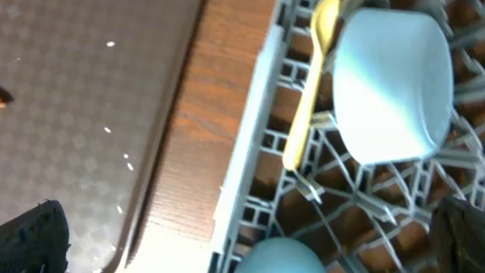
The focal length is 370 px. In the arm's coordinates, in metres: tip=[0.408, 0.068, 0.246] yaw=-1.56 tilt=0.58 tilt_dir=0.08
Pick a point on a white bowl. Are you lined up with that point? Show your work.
White bowl: at (394, 70)
Spot straight below the gripper: (253, 175)
Gap right in the picture ~ 0.088 m
Gap up in the picture ~ 0.070 m
Picture right, in the arm's axes = (cos(yaw), sin(yaw)) = (cos(-1.56), sin(-1.56)) = (0.011, -1.000)
Picture up, in the arm's axes = (-sin(yaw), cos(yaw)) = (1.000, 0.011)
Move = gap right * picture right + gap up * picture up = 0.088 * (0.011, -1.000) + 0.070 * (1.000, 0.011) = (0.071, -0.087) m
Goal = tip + move = (0.408, 0.068) + (0.071, -0.087) = (0.479, -0.019) m
Distance to move = sqrt(0.071**2 + (-0.087)**2) = 0.112 m
Lined up (within 0.02 m)? 0.112 >= 0.02, so no
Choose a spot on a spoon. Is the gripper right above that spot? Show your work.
Spoon: at (325, 15)
Spot straight below the gripper: (253, 175)
Gap right in the picture ~ 0.062 m
Gap up in the picture ~ 0.137 m
Picture right, in the arm's axes = (cos(yaw), sin(yaw)) = (cos(-1.56), sin(-1.56)) = (0.011, -1.000)
Picture up, in the arm's axes = (-sin(yaw), cos(yaw)) = (1.000, 0.011)
Move = gap right * picture right + gap up * picture up = 0.062 * (0.011, -1.000) + 0.137 * (1.000, 0.011) = (0.138, -0.060) m
Goal = tip + move = (0.408, 0.068) + (0.138, -0.060) = (0.546, 0.008) m
Distance to move = sqrt(0.138**2 + (-0.060)**2) = 0.150 m
Lined up (within 0.02 m)? 0.150 >= 0.02, so no
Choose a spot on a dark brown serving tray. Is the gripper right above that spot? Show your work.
Dark brown serving tray: at (48, 1)
Spot straight below the gripper: (253, 175)
Gap right in the picture ~ -0.207 m
Gap up in the picture ~ 0.166 m
Picture right, in the arm's axes = (cos(yaw), sin(yaw)) = (cos(-1.56), sin(-1.56)) = (0.011, -1.000)
Picture up, in the arm's axes = (-sin(yaw), cos(yaw)) = (1.000, 0.011)
Move = gap right * picture right + gap up * picture up = -0.207 * (0.011, -1.000) + 0.166 * (1.000, 0.011) = (0.164, 0.209) m
Goal = tip + move = (0.408, 0.068) + (0.164, 0.209) = (0.572, 0.277) m
Distance to move = sqrt(0.164**2 + 0.209**2) = 0.266 m
Lined up (within 0.02 m)? 0.266 >= 0.02, so no
